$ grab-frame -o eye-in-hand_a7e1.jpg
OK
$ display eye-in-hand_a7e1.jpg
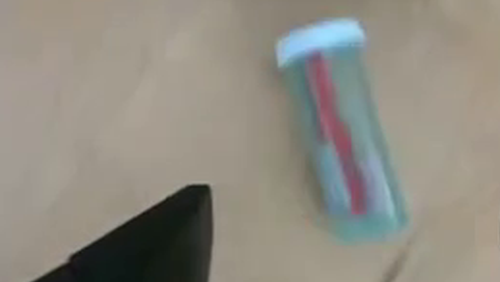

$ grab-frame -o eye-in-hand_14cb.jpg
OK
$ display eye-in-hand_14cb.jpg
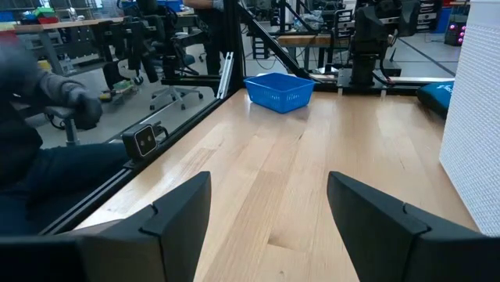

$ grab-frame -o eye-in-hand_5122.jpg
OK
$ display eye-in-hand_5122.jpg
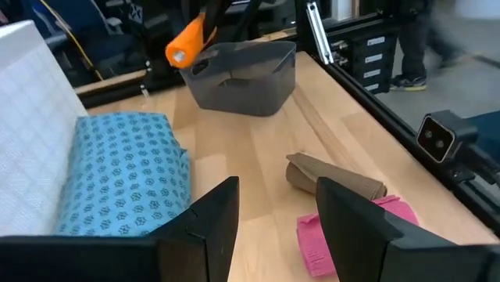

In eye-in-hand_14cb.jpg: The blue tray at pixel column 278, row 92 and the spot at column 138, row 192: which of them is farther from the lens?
In terms of distance to the camera, between the blue tray at pixel column 278, row 92 and the spot at column 138, row 192 the larger belongs to the blue tray at pixel column 278, row 92.
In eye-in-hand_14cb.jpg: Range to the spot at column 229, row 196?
Measured from the camera, the spot at column 229, row 196 is 34.7 centimeters away.
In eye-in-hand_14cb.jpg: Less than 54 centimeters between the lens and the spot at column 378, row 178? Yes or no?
Yes.
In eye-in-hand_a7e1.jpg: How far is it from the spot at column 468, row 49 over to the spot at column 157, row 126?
Measured in 3D, the distance from the spot at column 468, row 49 to the spot at column 157, row 126 is 12.4 centimeters.
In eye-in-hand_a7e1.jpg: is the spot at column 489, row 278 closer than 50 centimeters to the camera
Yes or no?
Yes.
